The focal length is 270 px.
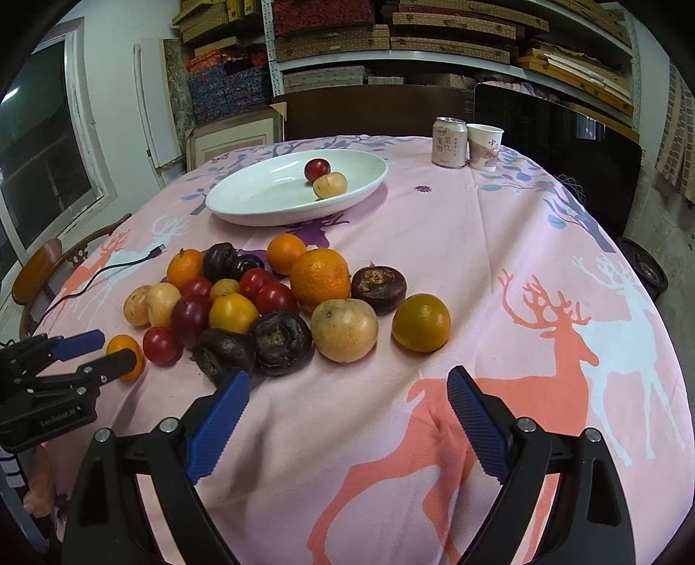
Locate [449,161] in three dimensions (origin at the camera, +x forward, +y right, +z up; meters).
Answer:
(0.411, 0.178, 0.242)

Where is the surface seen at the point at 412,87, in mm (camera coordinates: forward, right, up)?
(865, 272, 903)

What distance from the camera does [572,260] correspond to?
0.218 meters

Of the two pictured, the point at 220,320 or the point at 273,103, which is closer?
the point at 220,320

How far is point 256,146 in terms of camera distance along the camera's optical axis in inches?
24.99

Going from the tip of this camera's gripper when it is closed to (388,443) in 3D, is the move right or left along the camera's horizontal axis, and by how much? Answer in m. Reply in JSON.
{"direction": "right", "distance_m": 0.019}

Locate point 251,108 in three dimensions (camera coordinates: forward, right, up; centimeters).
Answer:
(112.5, -53.4, 103.0)

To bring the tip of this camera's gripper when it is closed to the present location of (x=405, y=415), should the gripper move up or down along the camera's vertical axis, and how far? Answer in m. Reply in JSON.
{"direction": "down", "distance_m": 0.025}

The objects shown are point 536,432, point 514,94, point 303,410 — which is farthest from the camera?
point 514,94

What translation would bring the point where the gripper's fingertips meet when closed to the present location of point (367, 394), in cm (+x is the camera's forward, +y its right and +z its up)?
(2.2, 1.0, -2.1)

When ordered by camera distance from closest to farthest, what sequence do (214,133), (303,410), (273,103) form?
(303,410), (273,103), (214,133)

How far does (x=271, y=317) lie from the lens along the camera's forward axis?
0.545 ft

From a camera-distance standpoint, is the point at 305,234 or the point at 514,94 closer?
the point at 305,234

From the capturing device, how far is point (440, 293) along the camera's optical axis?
0.206 metres

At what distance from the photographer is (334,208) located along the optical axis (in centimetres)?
27.0

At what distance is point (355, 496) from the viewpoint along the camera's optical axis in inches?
4.16

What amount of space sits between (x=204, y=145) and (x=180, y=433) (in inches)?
62.46

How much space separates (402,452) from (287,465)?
0.062 metres

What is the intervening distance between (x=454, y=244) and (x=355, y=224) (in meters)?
0.108

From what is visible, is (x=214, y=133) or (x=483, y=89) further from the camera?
(x=214, y=133)

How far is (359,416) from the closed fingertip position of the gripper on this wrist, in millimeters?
34

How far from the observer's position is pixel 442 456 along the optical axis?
0.119 metres

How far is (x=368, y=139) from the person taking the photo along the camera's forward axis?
0.560 metres

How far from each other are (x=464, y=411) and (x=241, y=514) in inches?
4.89

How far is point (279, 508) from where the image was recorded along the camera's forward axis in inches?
4.01

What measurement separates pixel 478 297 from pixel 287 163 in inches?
15.42

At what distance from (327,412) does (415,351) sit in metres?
0.069
